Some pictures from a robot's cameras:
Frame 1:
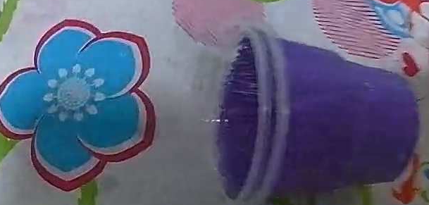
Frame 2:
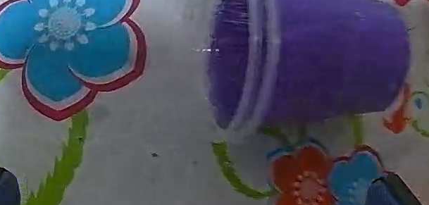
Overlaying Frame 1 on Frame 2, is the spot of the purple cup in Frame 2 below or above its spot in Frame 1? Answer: Above.
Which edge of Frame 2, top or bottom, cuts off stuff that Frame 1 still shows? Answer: Top.
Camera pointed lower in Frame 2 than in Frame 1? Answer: Yes.
